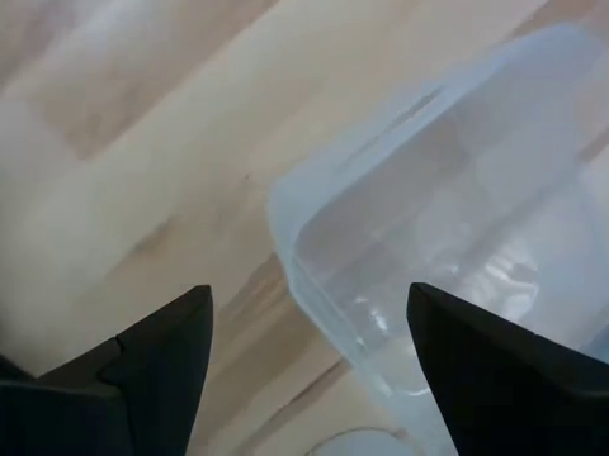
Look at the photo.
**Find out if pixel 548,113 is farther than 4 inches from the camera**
Yes

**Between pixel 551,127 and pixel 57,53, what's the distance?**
10.9 inches

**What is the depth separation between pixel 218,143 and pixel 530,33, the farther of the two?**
1.6 inches

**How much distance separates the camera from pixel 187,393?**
3.2 inches

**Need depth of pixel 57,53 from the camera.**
6.7 inches

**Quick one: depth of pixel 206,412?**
9.5 inches

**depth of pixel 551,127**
10.5 inches

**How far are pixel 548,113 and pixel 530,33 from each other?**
1.9 inches

